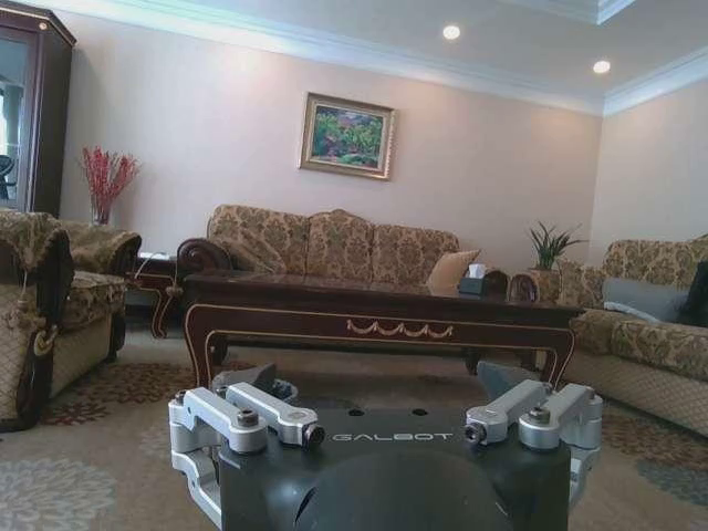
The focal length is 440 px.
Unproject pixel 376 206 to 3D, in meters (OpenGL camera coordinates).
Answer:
(0.193, 0.593, -3.934)

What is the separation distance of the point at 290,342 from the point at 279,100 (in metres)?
2.179

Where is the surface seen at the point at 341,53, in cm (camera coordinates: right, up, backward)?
(-12.3, 192.0, -380.4)

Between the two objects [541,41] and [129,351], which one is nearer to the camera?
[129,351]

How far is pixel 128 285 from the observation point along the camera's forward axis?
92.09 inches

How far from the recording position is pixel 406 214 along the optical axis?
3.996m

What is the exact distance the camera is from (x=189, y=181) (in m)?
3.576

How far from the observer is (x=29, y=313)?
1.228 metres

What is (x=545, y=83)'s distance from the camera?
4.245 meters

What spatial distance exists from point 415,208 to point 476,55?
146.2cm

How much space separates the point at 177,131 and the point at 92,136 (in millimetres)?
640

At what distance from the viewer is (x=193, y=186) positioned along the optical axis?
11.753ft

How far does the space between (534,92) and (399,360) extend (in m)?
3.071

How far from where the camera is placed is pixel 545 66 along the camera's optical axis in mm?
3957

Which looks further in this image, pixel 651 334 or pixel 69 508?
pixel 651 334

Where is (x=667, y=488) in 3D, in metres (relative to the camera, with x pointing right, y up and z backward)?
(1.002, -0.694, -1.385)

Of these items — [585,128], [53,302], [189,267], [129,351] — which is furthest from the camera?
[585,128]

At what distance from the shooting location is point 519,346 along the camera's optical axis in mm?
1934

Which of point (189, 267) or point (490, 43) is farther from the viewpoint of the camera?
point (490, 43)

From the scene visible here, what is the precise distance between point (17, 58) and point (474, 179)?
366.4cm

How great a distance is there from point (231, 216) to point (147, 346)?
1225mm

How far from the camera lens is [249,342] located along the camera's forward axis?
2731 mm

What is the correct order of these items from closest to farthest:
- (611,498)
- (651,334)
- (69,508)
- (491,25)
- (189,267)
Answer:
1. (69,508)
2. (611,498)
3. (651,334)
4. (189,267)
5. (491,25)
